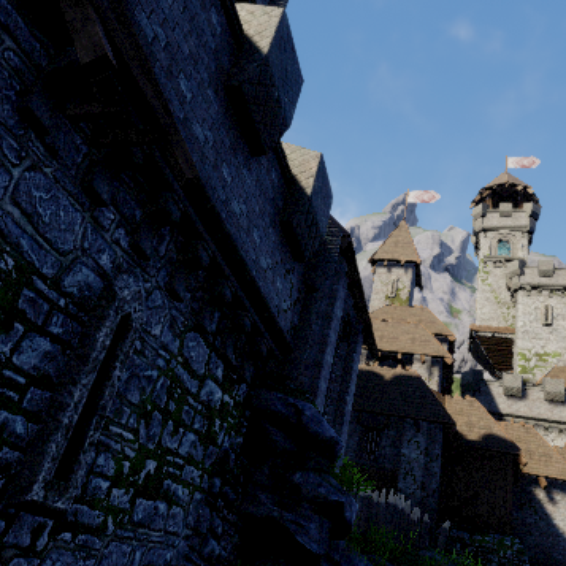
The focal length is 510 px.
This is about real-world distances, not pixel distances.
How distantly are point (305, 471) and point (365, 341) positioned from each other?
34.1 feet

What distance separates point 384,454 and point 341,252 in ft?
39.2

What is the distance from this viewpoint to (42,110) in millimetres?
4489

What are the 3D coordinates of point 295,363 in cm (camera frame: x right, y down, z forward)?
(25, 173, 1078)

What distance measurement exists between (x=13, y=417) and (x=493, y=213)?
213ft

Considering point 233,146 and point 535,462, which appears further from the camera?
point 535,462

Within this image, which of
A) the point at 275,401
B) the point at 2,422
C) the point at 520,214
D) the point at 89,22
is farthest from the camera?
the point at 520,214

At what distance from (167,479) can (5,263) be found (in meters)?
4.13

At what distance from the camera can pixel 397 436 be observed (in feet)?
76.8

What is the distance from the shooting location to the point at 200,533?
7.95 metres

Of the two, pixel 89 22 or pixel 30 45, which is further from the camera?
pixel 30 45

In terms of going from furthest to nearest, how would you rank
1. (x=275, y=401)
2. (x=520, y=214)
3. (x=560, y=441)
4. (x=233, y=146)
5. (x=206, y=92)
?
1. (x=520, y=214)
2. (x=560, y=441)
3. (x=275, y=401)
4. (x=233, y=146)
5. (x=206, y=92)

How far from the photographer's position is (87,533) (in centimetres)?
554

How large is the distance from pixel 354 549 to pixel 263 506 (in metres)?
3.64

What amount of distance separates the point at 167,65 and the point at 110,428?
4.31 m

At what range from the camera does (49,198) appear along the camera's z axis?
481cm

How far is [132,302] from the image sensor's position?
5.90 meters

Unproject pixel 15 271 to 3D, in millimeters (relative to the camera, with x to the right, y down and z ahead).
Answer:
(-2434, -96, 4455)

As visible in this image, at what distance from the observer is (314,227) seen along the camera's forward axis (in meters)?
10.4

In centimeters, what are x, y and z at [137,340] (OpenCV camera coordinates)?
(-178, 70, 605)

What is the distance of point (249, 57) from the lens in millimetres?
7464

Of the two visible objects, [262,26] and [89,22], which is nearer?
[89,22]

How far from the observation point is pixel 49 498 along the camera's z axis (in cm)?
478
